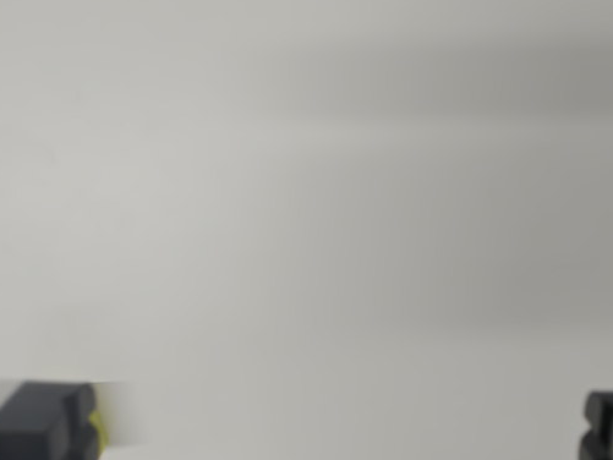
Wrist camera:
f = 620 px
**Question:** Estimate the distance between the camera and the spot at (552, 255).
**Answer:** 451 mm

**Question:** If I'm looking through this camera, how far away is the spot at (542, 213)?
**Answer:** 446 mm

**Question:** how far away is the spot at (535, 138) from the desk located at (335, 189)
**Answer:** 147 mm

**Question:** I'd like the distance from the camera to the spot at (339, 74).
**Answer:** 434 mm

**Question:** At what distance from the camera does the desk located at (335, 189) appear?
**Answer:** 447 mm

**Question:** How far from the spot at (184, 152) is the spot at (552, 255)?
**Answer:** 279 mm

